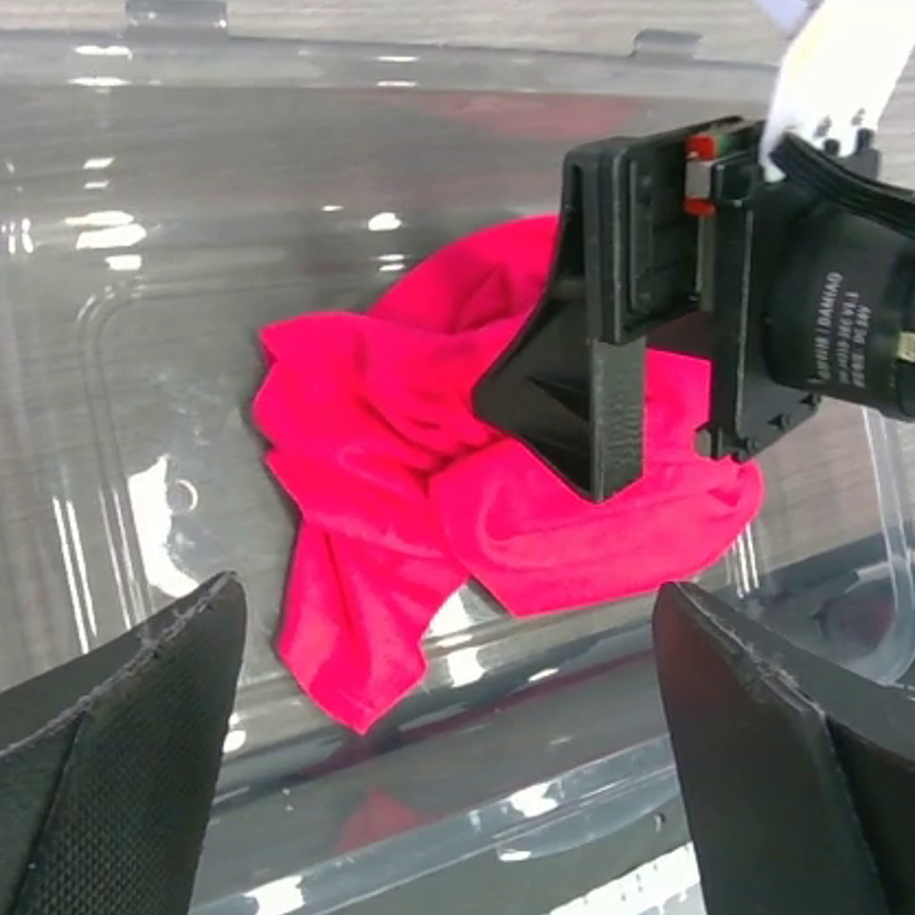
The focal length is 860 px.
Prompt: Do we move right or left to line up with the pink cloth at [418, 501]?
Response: Pretty sure it's left.

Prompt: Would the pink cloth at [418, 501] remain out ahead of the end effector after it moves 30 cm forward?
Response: Nope.

